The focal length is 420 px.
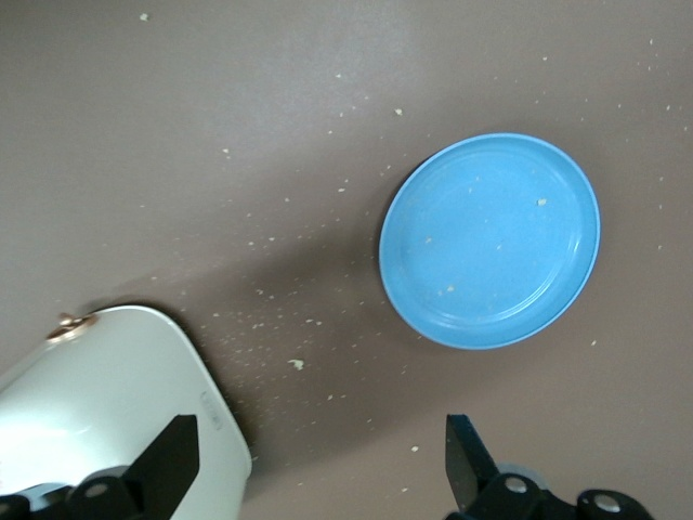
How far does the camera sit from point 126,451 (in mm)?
264

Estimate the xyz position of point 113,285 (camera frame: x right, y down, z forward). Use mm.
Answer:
(-216, 19, 379)

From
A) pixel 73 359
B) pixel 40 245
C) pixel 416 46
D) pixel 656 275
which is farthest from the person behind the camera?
pixel 656 275

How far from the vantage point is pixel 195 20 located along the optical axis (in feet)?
1.051

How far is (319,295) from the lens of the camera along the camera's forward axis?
0.398m

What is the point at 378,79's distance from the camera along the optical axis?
0.344 m

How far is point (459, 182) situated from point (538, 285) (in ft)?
0.430

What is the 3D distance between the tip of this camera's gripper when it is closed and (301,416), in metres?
0.293

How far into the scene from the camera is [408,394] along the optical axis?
0.440m

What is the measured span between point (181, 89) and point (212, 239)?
126mm

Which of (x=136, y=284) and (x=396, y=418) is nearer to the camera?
(x=136, y=284)

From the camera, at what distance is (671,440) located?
48.5cm

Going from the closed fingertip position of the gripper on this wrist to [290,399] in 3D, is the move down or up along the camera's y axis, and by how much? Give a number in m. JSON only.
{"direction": "down", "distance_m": 0.076}

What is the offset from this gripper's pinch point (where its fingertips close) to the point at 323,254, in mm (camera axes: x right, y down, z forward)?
(-15, -72, 222)

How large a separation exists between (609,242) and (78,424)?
1.496 feet

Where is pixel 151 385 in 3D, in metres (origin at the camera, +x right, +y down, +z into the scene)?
(-0.149, 0.090, 0.312)

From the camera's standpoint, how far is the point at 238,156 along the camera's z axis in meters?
0.354

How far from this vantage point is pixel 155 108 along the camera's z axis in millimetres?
337

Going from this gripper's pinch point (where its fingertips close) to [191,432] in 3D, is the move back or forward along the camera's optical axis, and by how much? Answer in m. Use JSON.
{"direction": "back", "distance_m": 0.020}

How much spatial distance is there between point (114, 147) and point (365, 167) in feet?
0.687

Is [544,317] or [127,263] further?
[544,317]

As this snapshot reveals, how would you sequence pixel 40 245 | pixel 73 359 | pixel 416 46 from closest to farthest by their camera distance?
pixel 73 359 → pixel 416 46 → pixel 40 245

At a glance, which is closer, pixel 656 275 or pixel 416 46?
pixel 416 46

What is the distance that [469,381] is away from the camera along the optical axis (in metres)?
0.441

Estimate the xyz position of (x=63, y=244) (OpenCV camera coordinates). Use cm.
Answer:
(-25.2, -1.8, 36.4)

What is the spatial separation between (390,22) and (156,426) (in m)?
0.354

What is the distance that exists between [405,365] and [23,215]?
1.224 feet
